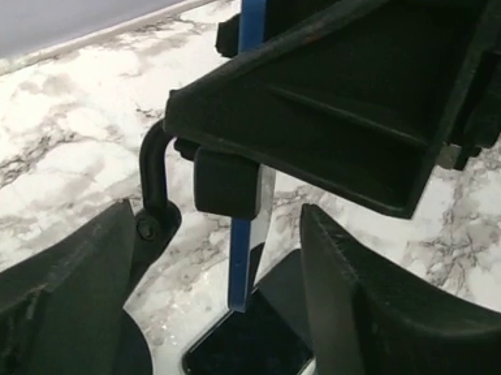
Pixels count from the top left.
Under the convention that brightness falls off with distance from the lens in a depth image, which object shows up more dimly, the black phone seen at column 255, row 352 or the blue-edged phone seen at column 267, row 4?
the black phone
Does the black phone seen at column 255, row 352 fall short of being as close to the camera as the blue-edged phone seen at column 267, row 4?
yes
